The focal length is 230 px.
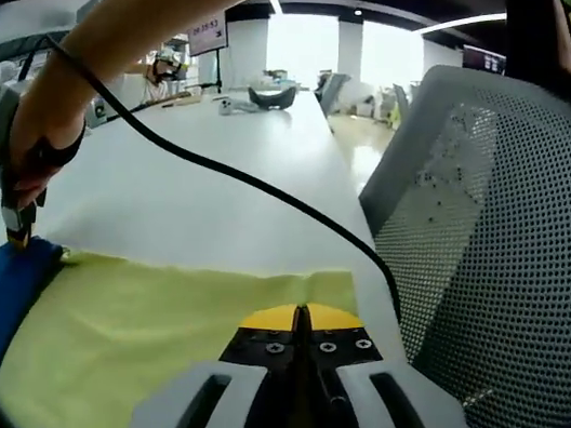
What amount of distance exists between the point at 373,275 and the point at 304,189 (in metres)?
0.126

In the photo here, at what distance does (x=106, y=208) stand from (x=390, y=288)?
0.965 ft

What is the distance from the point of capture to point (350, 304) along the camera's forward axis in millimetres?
125

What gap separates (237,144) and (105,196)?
23.9 cm

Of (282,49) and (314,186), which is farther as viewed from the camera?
(282,49)

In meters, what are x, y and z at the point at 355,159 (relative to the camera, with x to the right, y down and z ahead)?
(0.782, -0.612, 2.449)

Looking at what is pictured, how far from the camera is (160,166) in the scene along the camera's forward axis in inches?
11.94

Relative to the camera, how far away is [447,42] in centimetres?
359.0

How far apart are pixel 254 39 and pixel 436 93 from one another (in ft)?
19.655

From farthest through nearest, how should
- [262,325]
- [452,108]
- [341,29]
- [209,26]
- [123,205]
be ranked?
1. [341,29]
2. [209,26]
3. [123,205]
4. [452,108]
5. [262,325]

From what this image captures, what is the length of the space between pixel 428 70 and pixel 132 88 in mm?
1571

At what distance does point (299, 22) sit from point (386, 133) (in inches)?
138.19

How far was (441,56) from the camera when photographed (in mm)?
3880

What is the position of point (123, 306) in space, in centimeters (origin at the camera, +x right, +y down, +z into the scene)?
(-10.5, 6.0, 11.2)

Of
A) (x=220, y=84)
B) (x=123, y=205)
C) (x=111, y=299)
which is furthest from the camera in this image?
(x=220, y=84)

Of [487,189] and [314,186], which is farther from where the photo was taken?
[314,186]

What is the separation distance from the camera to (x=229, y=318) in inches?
4.61

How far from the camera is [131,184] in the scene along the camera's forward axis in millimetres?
259

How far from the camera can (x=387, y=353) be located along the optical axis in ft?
0.312

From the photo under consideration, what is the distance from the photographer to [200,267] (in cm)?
14.8

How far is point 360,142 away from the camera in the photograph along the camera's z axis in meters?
3.047

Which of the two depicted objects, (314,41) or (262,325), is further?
(314,41)

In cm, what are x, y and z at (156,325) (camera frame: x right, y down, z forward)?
(-7.5, 6.5, 10.6)
